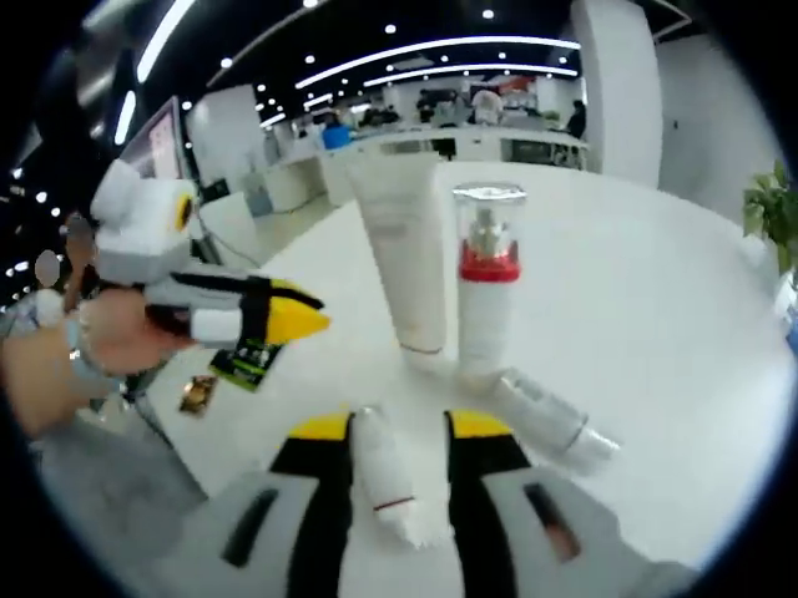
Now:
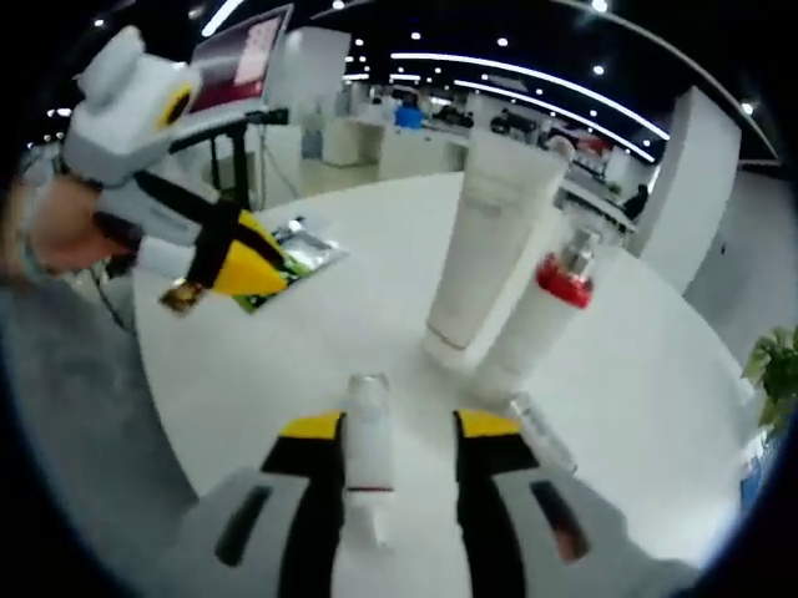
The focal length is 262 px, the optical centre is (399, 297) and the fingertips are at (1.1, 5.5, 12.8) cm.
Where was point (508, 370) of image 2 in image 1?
[479, 358]
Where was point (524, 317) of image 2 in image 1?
[467, 311]
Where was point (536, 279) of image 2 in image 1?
[461, 275]
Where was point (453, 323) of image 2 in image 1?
[417, 335]
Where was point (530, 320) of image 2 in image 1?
[474, 312]
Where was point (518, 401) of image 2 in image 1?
[506, 376]
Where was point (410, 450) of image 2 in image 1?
[416, 457]
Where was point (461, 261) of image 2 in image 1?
[396, 282]
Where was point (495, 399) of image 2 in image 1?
[482, 386]
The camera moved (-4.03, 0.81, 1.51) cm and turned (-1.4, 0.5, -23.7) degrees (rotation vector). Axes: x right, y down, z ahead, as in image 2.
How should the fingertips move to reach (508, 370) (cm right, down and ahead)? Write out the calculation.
Match in image 1: (479, 358)
Lens distortion: too large to triangulate
Depth ≈ 16.9 cm
Right of the camera ≈ 7.7 cm
Down from the camera ≈ 5.2 cm
From the fingertips = (right, down, depth) - fingertips = (7.7, 5.2, 16.9) - (1.1, 5.5, 12.8) = (6.6, -0.3, 4.1) cm
Between the fingers? no
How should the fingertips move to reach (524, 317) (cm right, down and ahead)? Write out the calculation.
Match in image 1: (467, 311)
Lens distortion: too large to triangulate
Depth ≈ 14.6 cm
Right of the camera ≈ 7.6 cm
Down from the camera ≈ 1.2 cm
From the fingertips = (right, down, depth) - fingertips = (7.6, 1.2, 14.6) - (1.1, 5.5, 12.8) = (6.5, -4.3, 1.8) cm
Between the fingers? no
